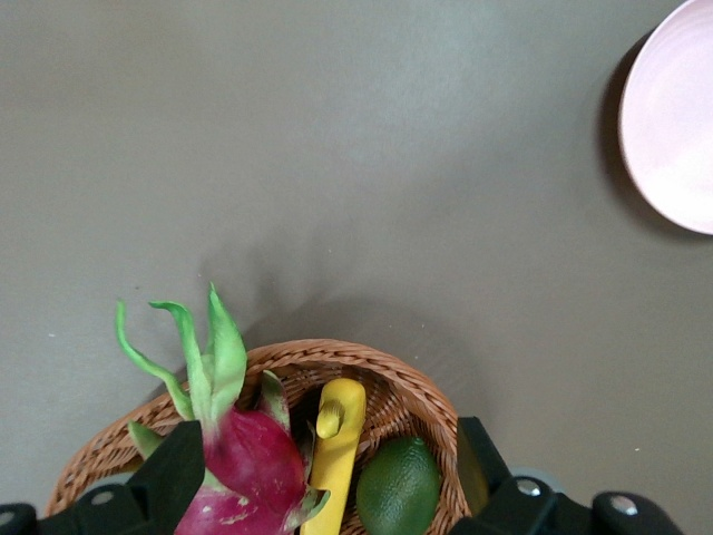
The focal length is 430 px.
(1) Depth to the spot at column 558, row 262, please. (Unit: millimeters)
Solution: 380 millimeters
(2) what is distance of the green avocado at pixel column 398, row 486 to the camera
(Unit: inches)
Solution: 12.8 inches
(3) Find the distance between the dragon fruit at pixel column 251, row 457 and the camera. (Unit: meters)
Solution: 0.279 meters
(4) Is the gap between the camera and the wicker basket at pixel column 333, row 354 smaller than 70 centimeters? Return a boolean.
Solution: true
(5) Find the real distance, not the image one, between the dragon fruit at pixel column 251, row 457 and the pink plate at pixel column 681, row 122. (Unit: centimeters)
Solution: 43.4 centimeters
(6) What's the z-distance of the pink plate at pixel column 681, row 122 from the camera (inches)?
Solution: 14.3 inches
